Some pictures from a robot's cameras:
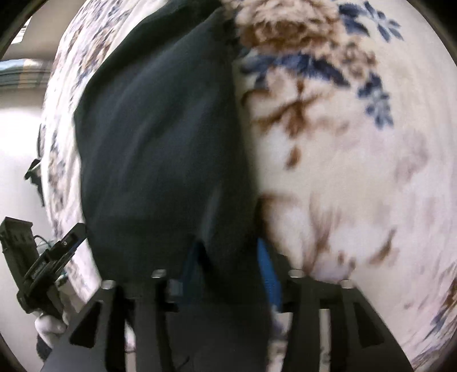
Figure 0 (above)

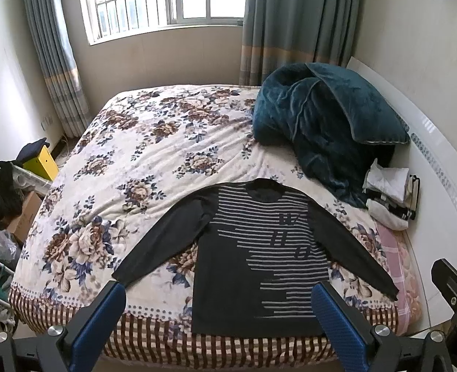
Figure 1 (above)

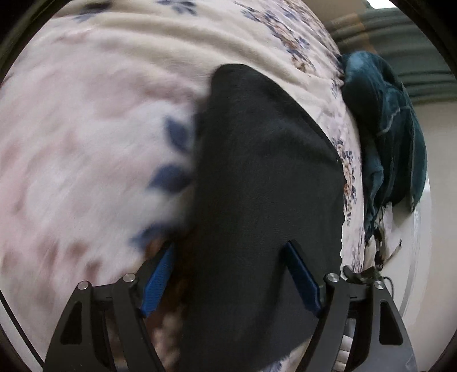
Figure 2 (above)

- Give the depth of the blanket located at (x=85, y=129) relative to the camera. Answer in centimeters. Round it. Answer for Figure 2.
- The camera is separated from the blanket located at (x=85, y=129) by 6 centimetres.
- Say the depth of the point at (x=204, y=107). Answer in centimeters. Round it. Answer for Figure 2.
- The range from the camera to the point at (x=204, y=107) is 12 centimetres.
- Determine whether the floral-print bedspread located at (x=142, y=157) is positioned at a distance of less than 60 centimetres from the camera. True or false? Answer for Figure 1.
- False
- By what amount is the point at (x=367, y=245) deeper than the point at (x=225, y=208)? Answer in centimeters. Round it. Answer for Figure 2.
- Compared with the point at (x=225, y=208), the point at (x=367, y=245) is farther from the lens by 44 centimetres.
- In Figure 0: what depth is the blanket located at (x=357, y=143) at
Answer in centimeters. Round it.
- Relative to the camera, the blanket located at (x=357, y=143) sits at a depth of 10 centimetres.
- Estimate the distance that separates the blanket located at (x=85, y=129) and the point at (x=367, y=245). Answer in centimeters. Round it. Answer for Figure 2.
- A string stretched from the blanket located at (x=85, y=129) to the point at (x=367, y=245) would measure 84 centimetres.
